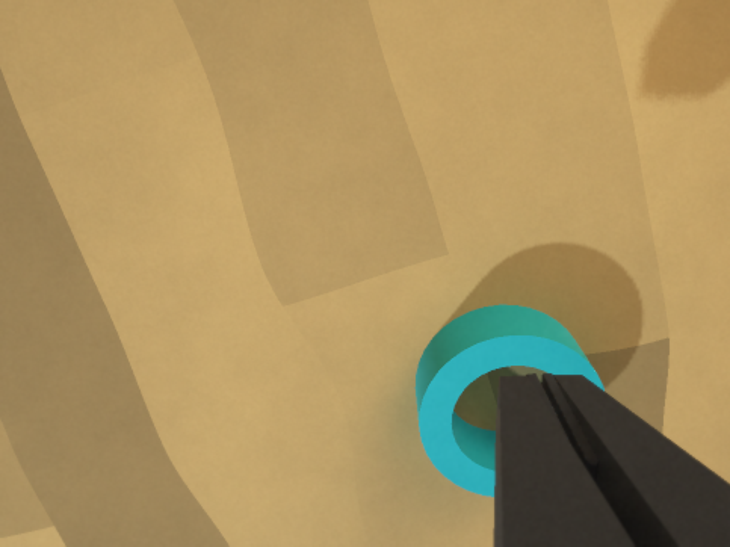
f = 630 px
Question: Work out how far the gripper fingertips are from the roll of tape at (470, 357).
Answer: ~4 cm.

Question: Work out how far the gripper fingertips are from the spot at (126, 354).
Answer: ~12 cm.

Question: Work out how far the gripper fingertips are from the spot at (209, 340).
Answer: ~10 cm.

Question: Work out how far the gripper fingertips are from the spot at (631, 386).
Answer: ~8 cm.

